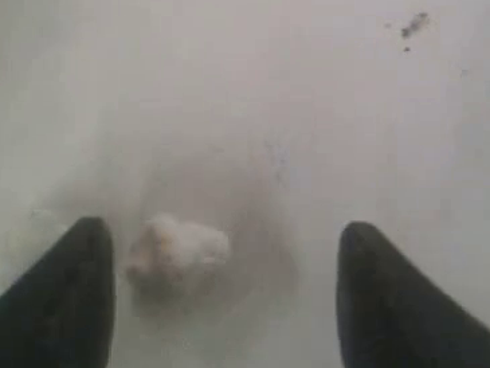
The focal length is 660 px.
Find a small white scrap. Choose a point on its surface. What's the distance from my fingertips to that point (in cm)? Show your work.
Where the fingertips would meet: at (221, 270), depth ≈ 12.0 cm
Small white scrap: at (176, 257), depth ≈ 13.9 cm
Forward = object depth - fingertip depth = 13.9 - 12.0 = 1.9 cm
Right of the fingertips ≈ -0.9 cm
Down from the fingertips ≈ 0.2 cm
Distance = √(forward² + right² + down²) = √(1.9² + (-0.9)² + 0.2²) = 2.1 cm
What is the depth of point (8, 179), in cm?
14.0
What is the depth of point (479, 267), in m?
0.142
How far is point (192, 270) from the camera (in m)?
0.139
